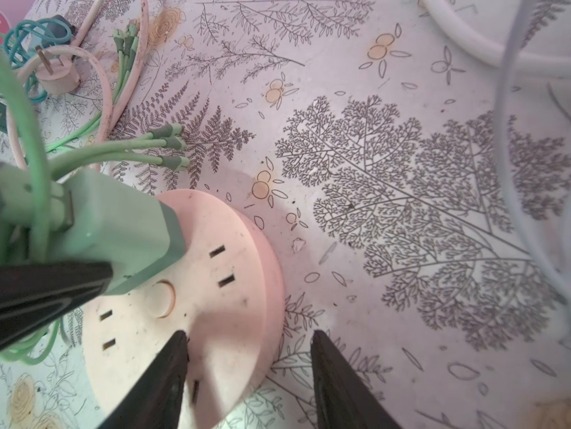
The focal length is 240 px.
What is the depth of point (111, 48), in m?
0.26
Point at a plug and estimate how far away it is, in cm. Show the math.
Location: (57, 75)
Opposite edges: (36, 70), (76, 70)
Span in pixels = 76 − 36 = 40 px
Real span ≈ 4.4 cm
Distance = focal length × real span / span in pixels = 240 × 4.4 / 40 = 26.4 cm
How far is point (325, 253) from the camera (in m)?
0.12
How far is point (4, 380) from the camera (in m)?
0.18
